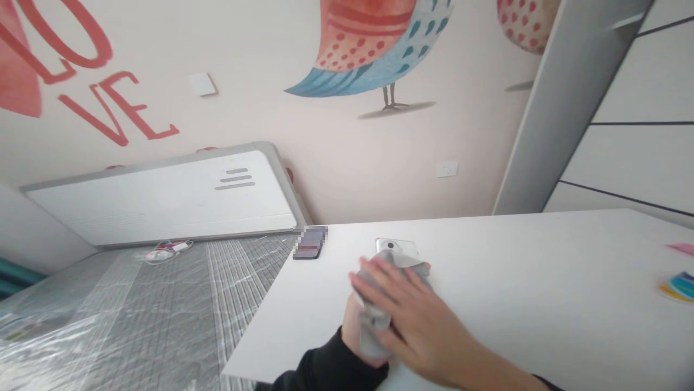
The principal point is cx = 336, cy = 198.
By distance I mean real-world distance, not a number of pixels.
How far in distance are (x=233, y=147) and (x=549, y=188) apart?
50.56 inches

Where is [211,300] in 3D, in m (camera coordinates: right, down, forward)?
(-0.434, 0.469, 0.598)

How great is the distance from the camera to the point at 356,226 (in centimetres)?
56.1

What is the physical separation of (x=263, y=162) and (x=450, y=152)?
0.832 meters

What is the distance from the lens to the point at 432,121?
726 mm

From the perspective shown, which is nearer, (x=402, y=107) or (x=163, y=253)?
(x=402, y=107)

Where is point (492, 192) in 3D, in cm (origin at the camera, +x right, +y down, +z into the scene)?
(78.5, -4.0, 86.4)

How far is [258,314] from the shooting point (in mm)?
361

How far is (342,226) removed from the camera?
0.569 metres

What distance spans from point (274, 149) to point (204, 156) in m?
0.335

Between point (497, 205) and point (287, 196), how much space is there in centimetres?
105.2

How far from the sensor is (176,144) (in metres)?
0.798

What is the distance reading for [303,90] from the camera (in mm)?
657

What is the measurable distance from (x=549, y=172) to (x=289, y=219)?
108.3cm

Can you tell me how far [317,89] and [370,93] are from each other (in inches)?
8.03

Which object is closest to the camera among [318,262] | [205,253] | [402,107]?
[318,262]

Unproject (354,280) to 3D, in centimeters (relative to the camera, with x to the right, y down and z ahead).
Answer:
(2.3, 13.9, 22.1)

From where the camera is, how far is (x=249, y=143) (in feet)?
2.323

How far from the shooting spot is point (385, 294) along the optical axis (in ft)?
0.691

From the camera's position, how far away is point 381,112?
690 millimetres

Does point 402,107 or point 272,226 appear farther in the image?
point 272,226

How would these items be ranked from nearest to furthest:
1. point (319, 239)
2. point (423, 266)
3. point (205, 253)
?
1. point (423, 266)
2. point (319, 239)
3. point (205, 253)

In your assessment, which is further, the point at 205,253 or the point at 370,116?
the point at 205,253
